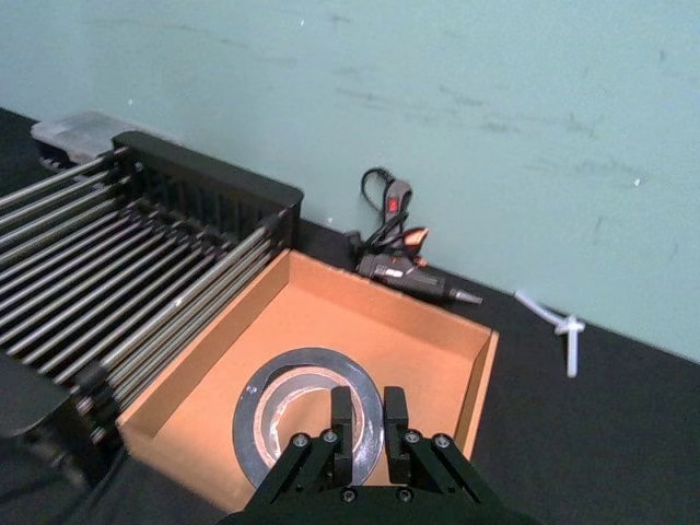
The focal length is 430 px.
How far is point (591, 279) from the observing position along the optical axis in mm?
407

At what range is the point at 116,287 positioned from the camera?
38.5 centimetres

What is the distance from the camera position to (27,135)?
1.985 ft

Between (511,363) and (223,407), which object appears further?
(511,363)

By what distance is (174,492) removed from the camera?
266mm

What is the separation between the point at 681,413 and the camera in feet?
1.19

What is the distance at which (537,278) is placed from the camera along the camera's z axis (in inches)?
16.93

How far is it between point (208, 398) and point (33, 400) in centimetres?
12.3

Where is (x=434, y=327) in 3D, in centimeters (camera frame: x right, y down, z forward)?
(7.1, 5.1, 37.5)

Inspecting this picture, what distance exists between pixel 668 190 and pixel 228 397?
37.9 cm

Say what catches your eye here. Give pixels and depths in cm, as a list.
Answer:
- tray floor (329, 328): 38.7 cm
- roll (307, 420): 29.9 cm

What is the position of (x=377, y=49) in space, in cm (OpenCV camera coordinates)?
(2.2, -19.1, 37.4)

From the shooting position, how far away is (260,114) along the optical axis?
466 millimetres

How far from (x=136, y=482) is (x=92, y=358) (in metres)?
0.11

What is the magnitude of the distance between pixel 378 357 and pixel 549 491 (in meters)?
0.16

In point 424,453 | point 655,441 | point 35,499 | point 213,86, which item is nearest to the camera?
point 424,453

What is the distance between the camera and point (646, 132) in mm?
323

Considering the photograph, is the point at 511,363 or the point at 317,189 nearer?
the point at 511,363
